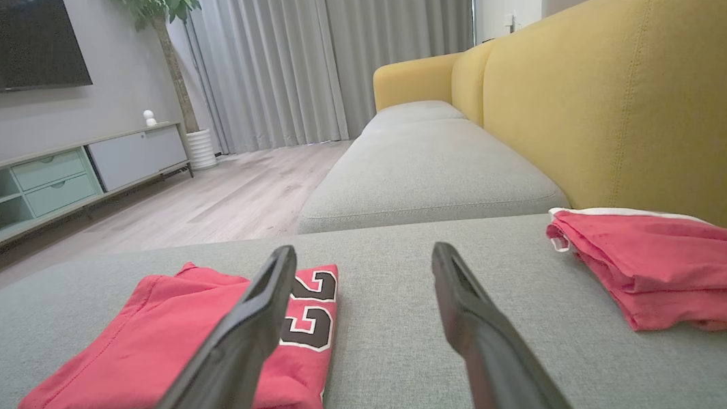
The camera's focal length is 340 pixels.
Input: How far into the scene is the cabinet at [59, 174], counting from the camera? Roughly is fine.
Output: 187 centimetres
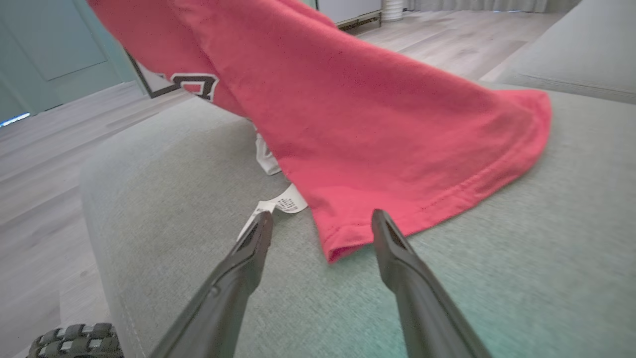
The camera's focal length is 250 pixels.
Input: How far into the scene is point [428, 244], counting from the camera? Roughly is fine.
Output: 14 centimetres
